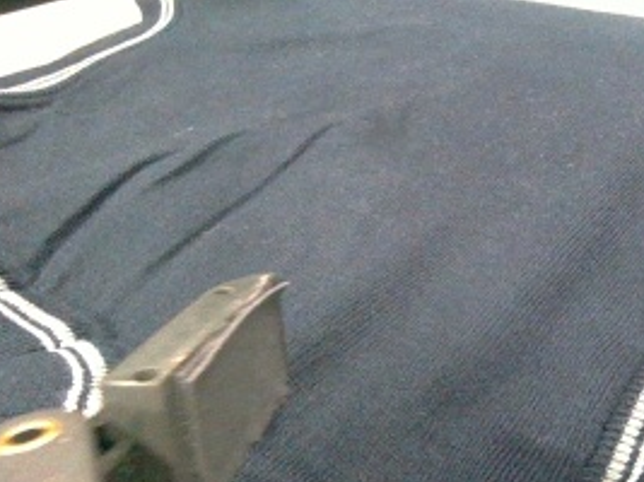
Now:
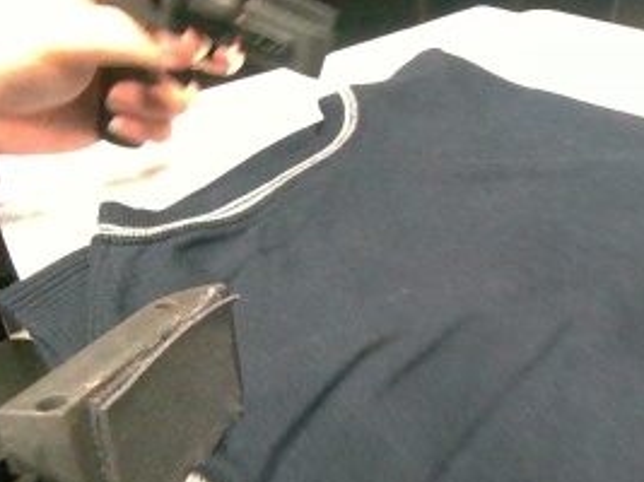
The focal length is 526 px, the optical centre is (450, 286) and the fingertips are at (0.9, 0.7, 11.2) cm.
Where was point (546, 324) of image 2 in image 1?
[304, 133]
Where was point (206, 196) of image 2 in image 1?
[6, 75]
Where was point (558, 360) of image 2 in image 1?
[309, 155]
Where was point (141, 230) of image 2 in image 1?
out of view
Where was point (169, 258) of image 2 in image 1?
out of view
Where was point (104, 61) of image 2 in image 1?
out of view
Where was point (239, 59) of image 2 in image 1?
out of view
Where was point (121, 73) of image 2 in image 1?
out of view
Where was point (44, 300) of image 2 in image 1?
out of view
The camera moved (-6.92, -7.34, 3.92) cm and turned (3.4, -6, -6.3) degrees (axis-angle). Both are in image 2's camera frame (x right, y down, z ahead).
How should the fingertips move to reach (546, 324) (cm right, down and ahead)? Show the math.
In image 1: (304, 133)
Lens distortion: small
Corrected for the turn = (304, 133) rotated by (-3.4, 6, 6.3) degrees = (379, 158)
Parallax in x = 379 - 546 = -167 px
Pixels from centre = 379 - 450 = -71 px
Depth = (focal length × move right - pixels from centre × move ahead) / parallax = (526 × (-6.92) - (-71) × 3.92) / (-167) = (-3639.92 - (-278.32)) / (-167) = -3361.6 / (-167) = 20.1 cm
Right of the camera = (x - centre x) × depth / focal length = (546 - 450) × 20.1 / 526 = 3.7 cm
Down from the camera = (y - centre y) × depth / focal length = (324 - 286) × 20.1 / 526 = 1.5 cm
From the fingertips = (right, down, depth) - fingertips = (3.7, 1.5, 20.1) - (0.9, 0.7, 11.2) = (2.8, 0.8, 8.9) cm
If I closed now, would that point be between the fingertips? no
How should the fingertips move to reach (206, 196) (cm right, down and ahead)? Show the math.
In image 1: (6, 75)
Lens distortion: small
Corrected for the turn = (6, 75) rotated by (-3.4, 6, 6.3) degrees = (122, 85)
Parallax in y = 85 - 196 = -111 px
Pixels from centre = 85 - 286 = -201 px
Depth = (focal length × move down - pixels from centre × move ahead) / parallax = (526 × (-7.34) - (-201) × 3.92) / (-111) = (-3860.84 - (-787.92)) / (-111) = -3072.92 / (-111) = 27.7 cm
Right of the camera = (x - centre x) × depth / focal length = (206 - 450) × 27.7 / 526 = -12.8 cm
Down from the camera = (y - centre y) × depth / focal length = (196 - 286) × 27.7 / 526 = -4.7 cm
From the fingertips = (right, down, depth) - fingertips = (-12.8, -4.7, 27.7) - (0.9, 0.7, 11.2) = (-13.7, -5.4, 16.5) cm
If I closed now, would that point be between the fingertips? no
